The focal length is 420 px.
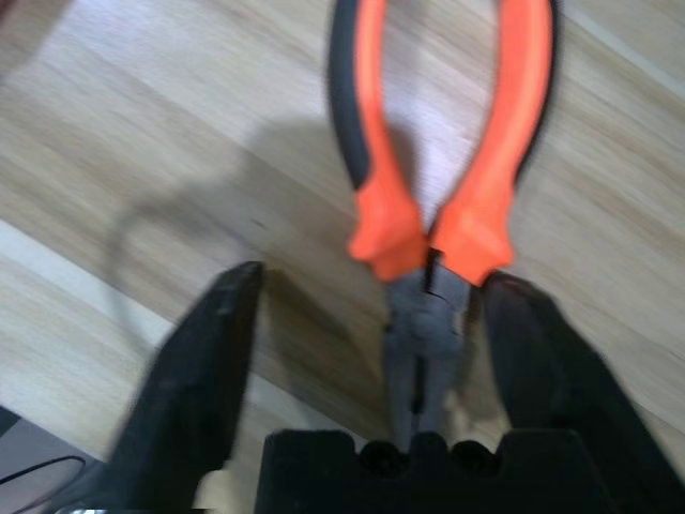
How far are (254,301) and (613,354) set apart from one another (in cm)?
10.9

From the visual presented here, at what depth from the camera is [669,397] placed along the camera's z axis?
0.422 feet

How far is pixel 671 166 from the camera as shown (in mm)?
121

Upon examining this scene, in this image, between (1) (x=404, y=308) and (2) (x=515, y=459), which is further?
(1) (x=404, y=308)

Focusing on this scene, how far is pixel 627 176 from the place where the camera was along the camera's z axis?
12.1 centimetres

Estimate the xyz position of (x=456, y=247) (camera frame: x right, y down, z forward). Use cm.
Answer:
(3.2, -0.2, 10.8)

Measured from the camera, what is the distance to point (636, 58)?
11.8 cm

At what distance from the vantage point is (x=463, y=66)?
11.9cm

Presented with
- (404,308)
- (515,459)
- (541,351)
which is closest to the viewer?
(515,459)

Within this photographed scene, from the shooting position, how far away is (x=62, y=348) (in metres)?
0.128

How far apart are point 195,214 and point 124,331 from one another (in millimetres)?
41

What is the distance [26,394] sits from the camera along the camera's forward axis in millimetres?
129

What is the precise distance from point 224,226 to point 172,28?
0.058 m

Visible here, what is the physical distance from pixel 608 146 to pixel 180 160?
124 millimetres

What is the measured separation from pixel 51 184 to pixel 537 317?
13.6cm

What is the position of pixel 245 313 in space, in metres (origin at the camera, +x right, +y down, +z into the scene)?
(-0.021, 0.013, 0.100)

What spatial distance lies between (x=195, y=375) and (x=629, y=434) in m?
0.073

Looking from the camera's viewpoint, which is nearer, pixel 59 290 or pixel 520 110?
pixel 520 110

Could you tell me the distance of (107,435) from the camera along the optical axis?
5.11 inches

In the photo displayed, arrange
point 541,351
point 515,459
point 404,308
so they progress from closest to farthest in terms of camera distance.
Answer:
point 515,459, point 541,351, point 404,308

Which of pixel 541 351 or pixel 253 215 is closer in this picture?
pixel 541 351

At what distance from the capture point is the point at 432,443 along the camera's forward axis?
63 millimetres

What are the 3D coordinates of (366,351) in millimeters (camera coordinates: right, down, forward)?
(10, 28, 127)
